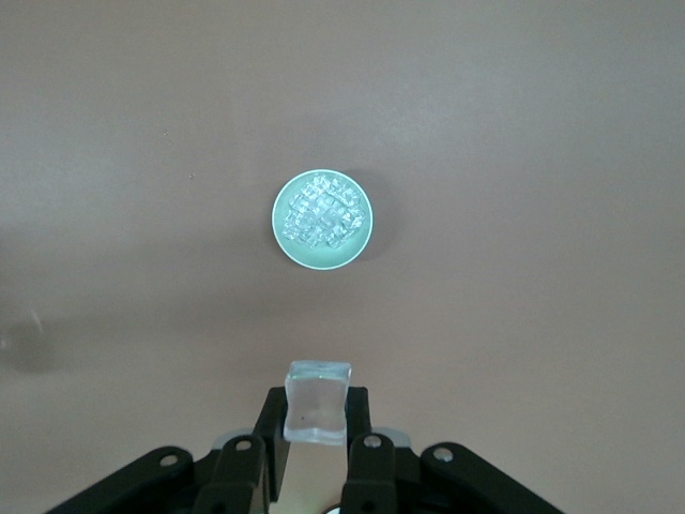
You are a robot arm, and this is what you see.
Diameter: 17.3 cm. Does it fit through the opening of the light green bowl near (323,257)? No.
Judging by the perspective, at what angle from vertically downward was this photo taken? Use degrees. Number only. 13
